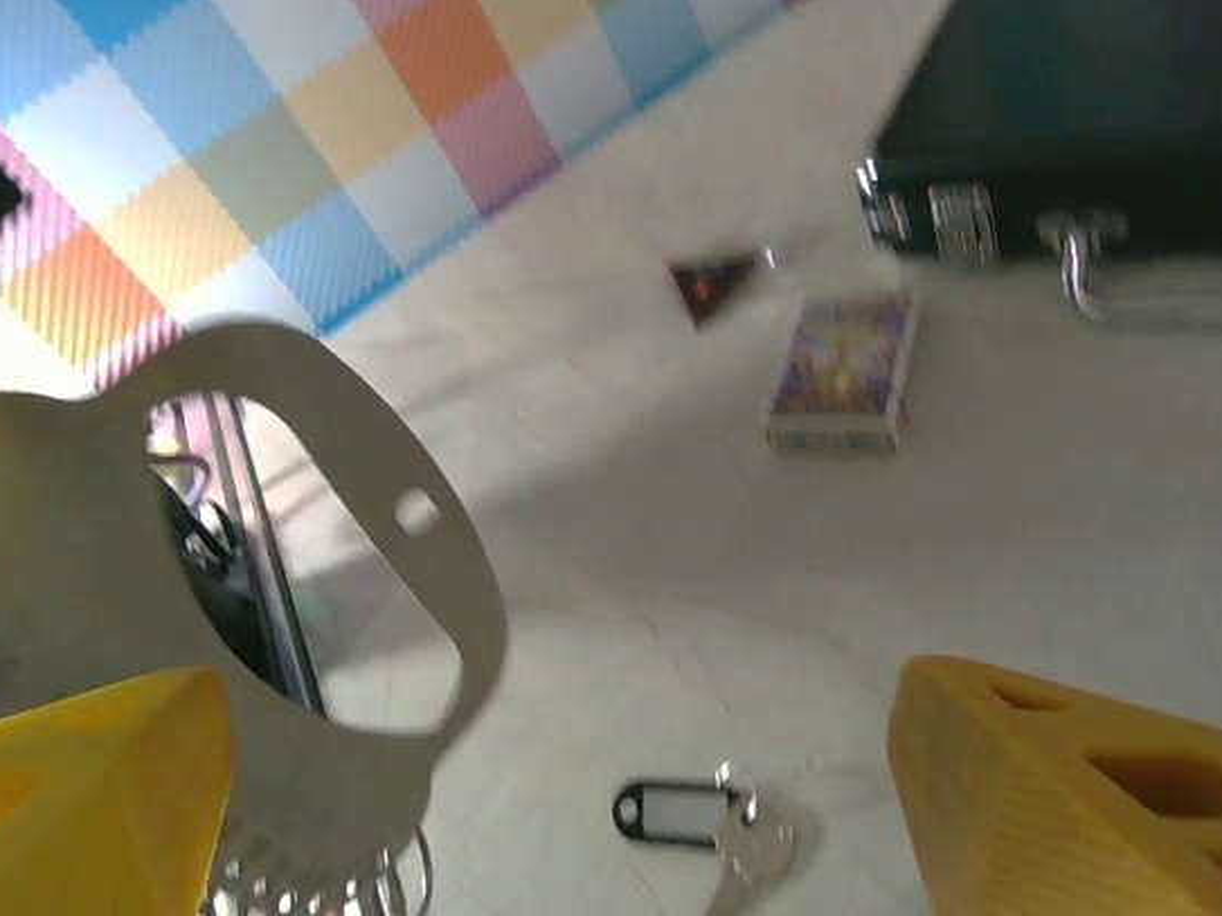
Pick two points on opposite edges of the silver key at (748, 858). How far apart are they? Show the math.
True size ≈ 2.2 cm
Endpoints: (722, 854), (788, 865)
Size in the image = √((788 − 722)² + (865 − 854)²) = 67 px
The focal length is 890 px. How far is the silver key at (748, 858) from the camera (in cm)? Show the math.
Distance = focal length × true size ÷ size in the image = 890 × 2.2 ÷ 67 = 29.2 cm
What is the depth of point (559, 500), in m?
0.459
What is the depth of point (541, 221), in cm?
68.9
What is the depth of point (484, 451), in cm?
51.8
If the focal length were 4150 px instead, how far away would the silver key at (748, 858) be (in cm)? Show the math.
Distance = focal length × true size ÷ size in the image = 4150 × 2.2 ÷ 67 = 136.3 cm
